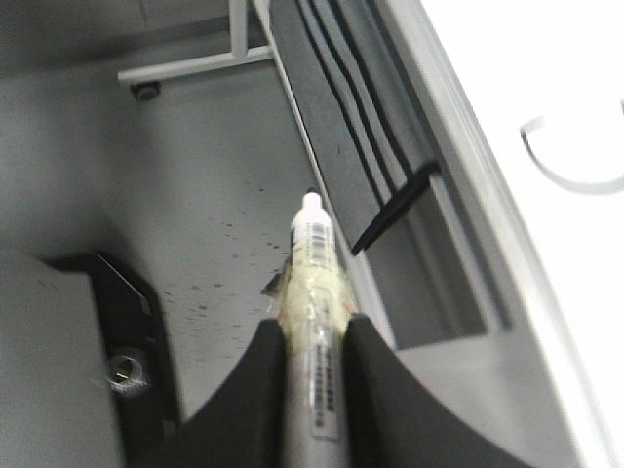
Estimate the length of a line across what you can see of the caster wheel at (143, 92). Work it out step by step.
Actual size: about 6.4 cm
Endpoints: (133, 94), (160, 89)
Apparent size = sqrt((160 - 133)^2 + (94 - 89)^2) = 27 px
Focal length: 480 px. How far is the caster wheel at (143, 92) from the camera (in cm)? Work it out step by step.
Distance = focal length * actual size / apparent size = 480 * 6.4 / 27 = 113.8 cm
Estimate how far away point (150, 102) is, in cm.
117.0
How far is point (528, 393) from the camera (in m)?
0.35
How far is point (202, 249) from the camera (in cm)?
106.9
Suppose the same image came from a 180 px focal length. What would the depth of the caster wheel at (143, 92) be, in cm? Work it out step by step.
Distance = focal length * actual size / apparent size = 180 * 6.4 / 27 = 42.7 cm
